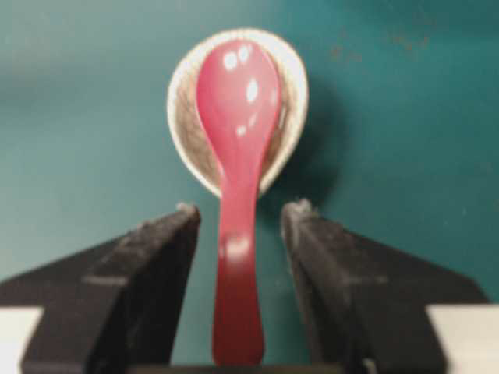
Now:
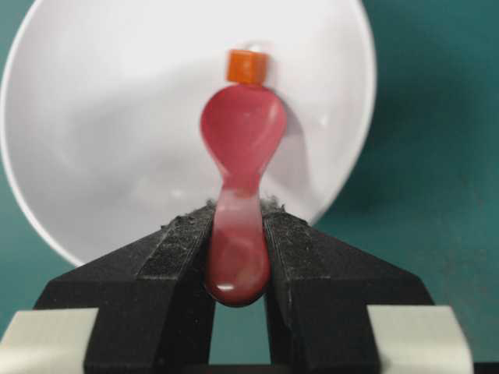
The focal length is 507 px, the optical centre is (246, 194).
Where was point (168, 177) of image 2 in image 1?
out of view
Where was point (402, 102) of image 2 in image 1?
out of view
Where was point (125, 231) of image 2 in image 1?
out of view
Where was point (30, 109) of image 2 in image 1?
out of view
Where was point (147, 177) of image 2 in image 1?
out of view
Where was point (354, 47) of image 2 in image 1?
out of view
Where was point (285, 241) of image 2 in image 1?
on the gripper
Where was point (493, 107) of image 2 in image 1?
out of view
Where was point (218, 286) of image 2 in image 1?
moved
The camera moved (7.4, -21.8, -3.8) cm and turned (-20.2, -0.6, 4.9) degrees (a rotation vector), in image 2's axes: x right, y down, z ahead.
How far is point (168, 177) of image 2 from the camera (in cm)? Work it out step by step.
Same point in image 1: out of view, so can't triangulate
Depth by eye: about 24.8 cm
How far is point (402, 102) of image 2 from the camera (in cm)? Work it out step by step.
Same point in image 1: out of view, so can't triangulate
Depth by eye: about 23.7 cm
